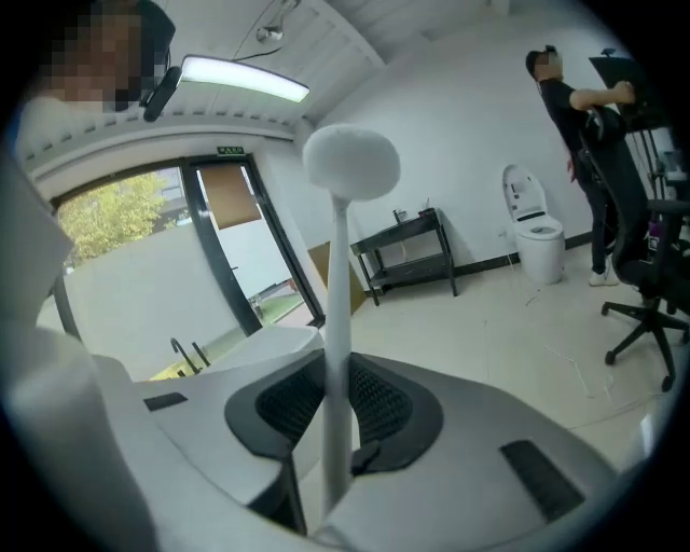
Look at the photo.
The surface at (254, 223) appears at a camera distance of 186 cm.
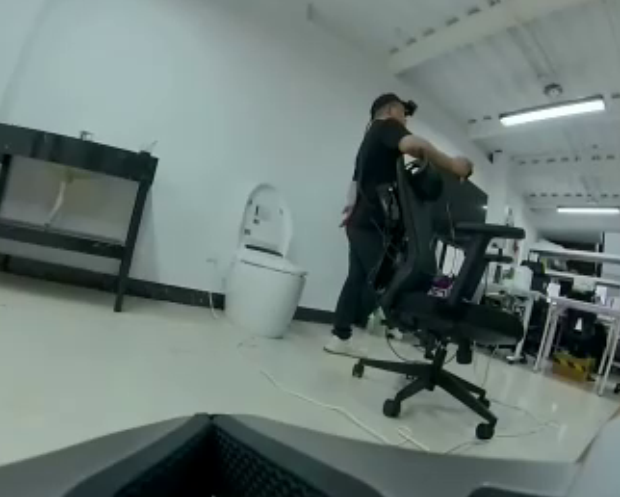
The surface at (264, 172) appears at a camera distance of 223 cm.
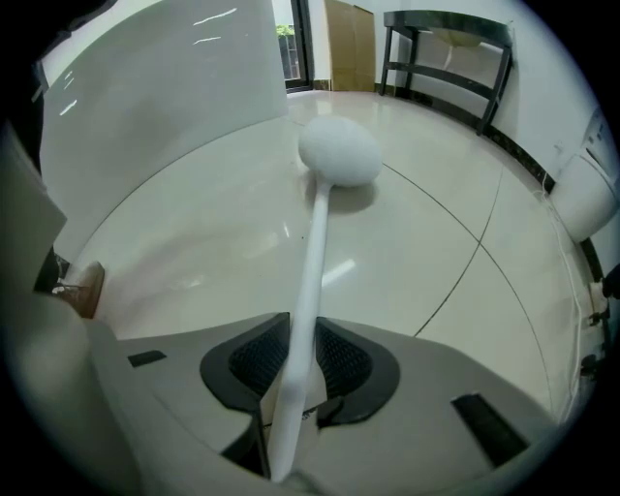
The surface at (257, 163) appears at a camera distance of 27 cm.
